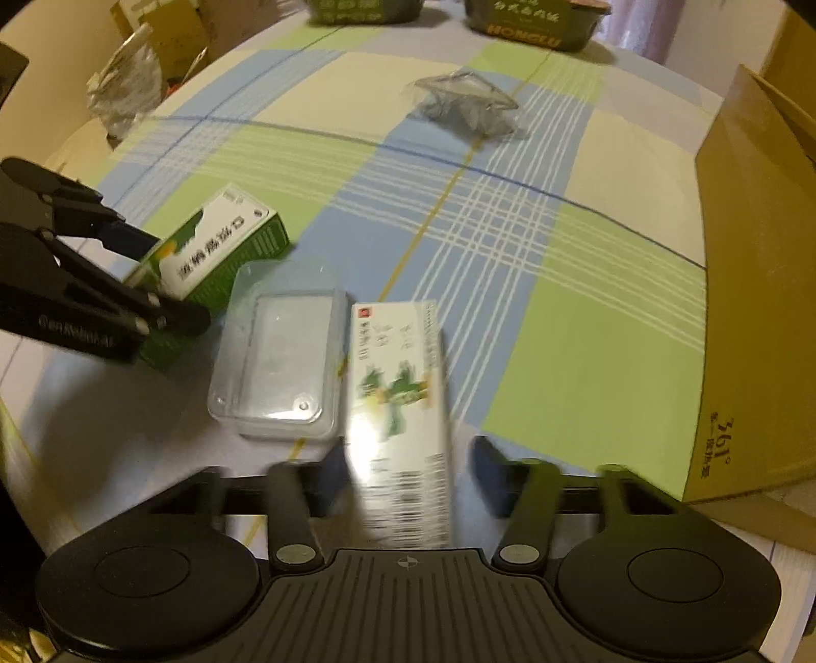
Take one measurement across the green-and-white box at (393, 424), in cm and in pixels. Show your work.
Physical size ≈ 3.6 cm
Endpoints: (347, 425), (446, 424)
Size in the image = √((446 − 347)² + (425 − 424)²) = 99 px
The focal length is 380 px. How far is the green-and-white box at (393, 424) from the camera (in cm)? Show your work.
Depth = focal length × physical size / size in the image = 380 × 3.6 / 99 = 13.8 cm
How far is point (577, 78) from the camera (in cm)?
31.9
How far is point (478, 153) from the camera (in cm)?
25.7
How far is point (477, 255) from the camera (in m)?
0.217
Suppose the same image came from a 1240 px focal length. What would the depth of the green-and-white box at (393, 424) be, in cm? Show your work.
Depth = focal length × physical size / size in the image = 1240 × 3.6 / 99 = 45.1 cm
